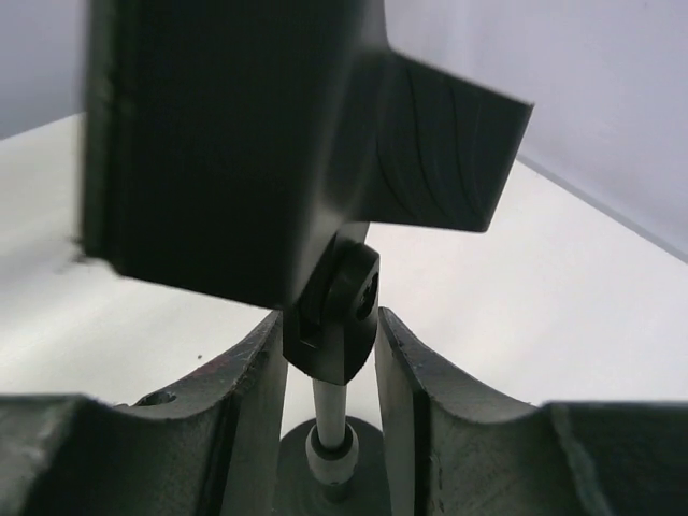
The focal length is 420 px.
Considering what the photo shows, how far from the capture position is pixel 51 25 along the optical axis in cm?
56.5

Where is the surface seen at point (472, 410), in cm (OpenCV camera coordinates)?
(2.1, 2.4, 6.7)

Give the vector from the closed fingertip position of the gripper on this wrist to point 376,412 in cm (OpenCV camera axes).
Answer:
(3.0, 10.0, 18.7)

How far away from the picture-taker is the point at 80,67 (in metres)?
0.617

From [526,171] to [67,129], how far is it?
611 millimetres

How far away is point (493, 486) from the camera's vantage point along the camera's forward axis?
0.049 metres

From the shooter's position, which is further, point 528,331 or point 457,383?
point 528,331

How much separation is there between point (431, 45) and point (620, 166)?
0.986 ft

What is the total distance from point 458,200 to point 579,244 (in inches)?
16.59

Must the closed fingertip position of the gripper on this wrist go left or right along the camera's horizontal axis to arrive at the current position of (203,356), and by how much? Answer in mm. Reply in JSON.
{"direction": "left", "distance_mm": 118}

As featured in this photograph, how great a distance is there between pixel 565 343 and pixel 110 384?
0.396 meters

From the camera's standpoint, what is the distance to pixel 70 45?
1.947 ft

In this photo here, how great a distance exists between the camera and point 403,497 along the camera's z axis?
9.1 centimetres

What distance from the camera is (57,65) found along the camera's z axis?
597 mm

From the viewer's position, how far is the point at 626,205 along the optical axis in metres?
0.487

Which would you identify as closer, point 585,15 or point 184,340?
point 184,340

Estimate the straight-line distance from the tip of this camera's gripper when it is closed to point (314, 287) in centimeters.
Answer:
4.9

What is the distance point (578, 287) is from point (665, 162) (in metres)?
0.166

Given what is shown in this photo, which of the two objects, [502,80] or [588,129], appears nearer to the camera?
[588,129]

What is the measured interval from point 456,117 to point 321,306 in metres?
0.054

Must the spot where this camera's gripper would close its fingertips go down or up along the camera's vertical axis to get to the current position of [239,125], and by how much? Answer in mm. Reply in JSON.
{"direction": "up", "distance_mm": 36}

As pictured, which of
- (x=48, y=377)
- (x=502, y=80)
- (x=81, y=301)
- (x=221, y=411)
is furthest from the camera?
(x=502, y=80)

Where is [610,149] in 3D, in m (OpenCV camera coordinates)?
(0.300, -0.126, 0.470)

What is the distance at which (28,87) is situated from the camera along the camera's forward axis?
59.2cm

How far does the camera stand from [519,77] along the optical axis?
51.4 centimetres

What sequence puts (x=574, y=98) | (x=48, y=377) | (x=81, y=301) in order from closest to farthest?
(x=48, y=377), (x=81, y=301), (x=574, y=98)

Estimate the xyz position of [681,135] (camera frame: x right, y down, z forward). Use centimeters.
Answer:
(33.1, -12.3, 40.9)
